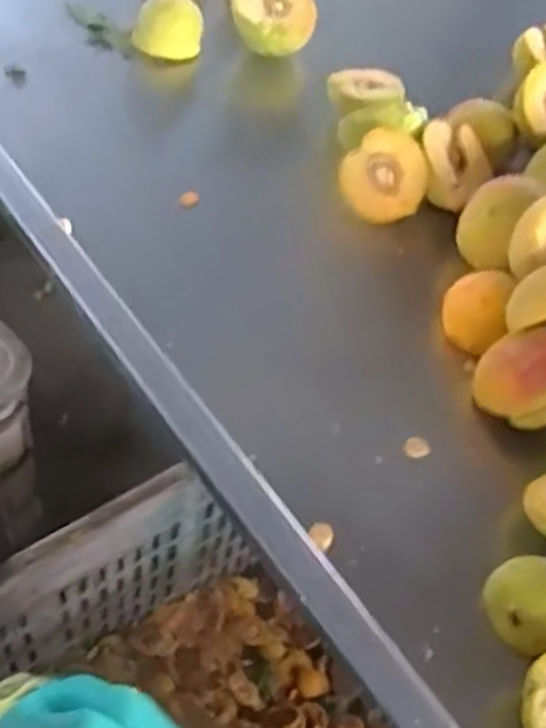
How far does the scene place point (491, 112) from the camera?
2.268 ft

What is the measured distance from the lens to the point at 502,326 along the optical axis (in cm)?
54.2

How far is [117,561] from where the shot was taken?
2.055ft

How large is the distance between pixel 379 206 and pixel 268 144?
0.412 feet

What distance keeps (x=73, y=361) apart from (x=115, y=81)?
0.429m

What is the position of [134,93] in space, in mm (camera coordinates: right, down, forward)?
(-117, -218, 718)

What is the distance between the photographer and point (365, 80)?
702 millimetres

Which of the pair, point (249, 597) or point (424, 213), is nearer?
point (424, 213)

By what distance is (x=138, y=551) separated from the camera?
63.5 centimetres

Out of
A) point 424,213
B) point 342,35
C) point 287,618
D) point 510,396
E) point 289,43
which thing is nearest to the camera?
point 510,396

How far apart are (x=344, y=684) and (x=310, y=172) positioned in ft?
1.560

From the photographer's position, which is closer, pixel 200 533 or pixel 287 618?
pixel 200 533

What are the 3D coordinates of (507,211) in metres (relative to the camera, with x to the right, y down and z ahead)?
(0.152, -0.096, 0.594)

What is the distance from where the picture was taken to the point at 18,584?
1.810 feet

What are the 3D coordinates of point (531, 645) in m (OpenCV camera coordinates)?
(0.128, 0.141, 0.412)

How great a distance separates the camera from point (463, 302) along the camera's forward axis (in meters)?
0.570

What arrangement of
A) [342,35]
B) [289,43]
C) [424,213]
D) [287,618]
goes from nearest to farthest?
[424,213] → [289,43] → [287,618] → [342,35]

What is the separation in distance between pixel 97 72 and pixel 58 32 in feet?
0.199

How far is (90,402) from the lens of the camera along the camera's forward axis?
1.030 meters

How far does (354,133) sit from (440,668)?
384 millimetres

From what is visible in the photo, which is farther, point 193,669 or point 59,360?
point 59,360

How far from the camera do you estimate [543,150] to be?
2.193 ft

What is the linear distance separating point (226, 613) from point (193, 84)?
47.5 centimetres
